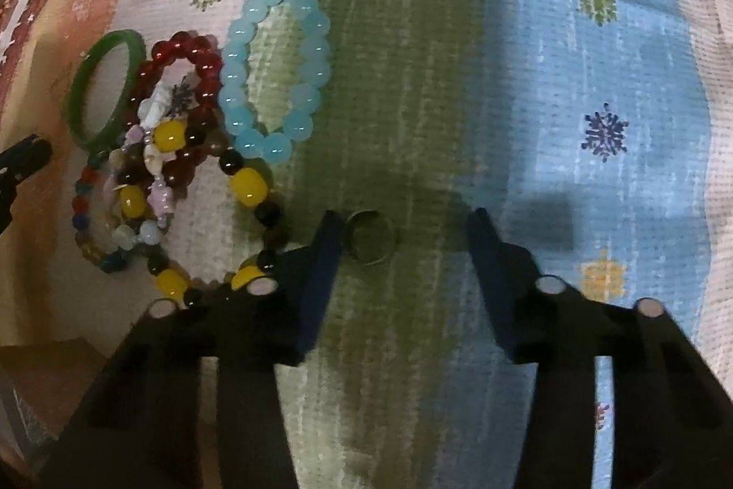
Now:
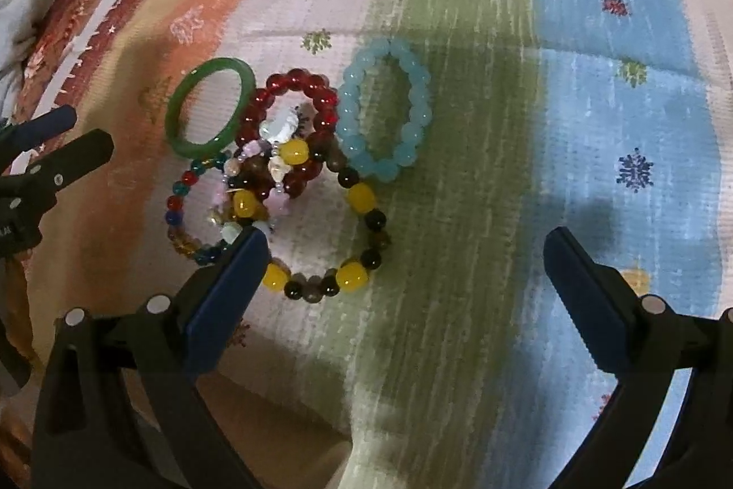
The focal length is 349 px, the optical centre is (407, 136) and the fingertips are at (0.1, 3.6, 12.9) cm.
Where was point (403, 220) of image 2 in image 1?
[303, 211]
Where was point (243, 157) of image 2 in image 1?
[126, 147]
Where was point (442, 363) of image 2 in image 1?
[366, 385]
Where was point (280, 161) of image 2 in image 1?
[155, 150]
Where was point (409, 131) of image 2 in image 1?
[302, 96]
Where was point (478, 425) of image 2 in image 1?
[420, 448]
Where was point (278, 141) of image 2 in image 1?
[149, 126]
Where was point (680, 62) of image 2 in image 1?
out of view
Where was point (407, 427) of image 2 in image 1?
[339, 450]
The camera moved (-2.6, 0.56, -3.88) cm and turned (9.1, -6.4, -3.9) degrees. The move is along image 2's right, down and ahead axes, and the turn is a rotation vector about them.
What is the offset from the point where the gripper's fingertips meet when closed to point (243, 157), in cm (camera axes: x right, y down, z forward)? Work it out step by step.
In image 1: (126, 147)
Lens distortion: too large to triangulate
Depth by eye ≈ 16.9 cm
Right of the camera ≈ -8.7 cm
Down from the camera ≈ 1.1 cm
From the fingertips = (right, down, depth) − fingertips = (-8.7, 1.1, 16.9) − (0.1, 3.6, 12.9) = (-8.8, -2.5, 4.0) cm
Between the fingers? no
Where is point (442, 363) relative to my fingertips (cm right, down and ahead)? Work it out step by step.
In image 1: (366, 385)
Lens distortion: too large to triangulate
Depth by eye ≈ 12.9 cm
Right of the camera ≈ 1.5 cm
Down from the camera ≈ 9.9 cm
From the fingertips = (right, down, depth) − fingertips = (1.5, 9.9, 12.9) − (0.1, 3.6, 12.9) = (1.4, 6.3, 0.0) cm
Between the fingers? no
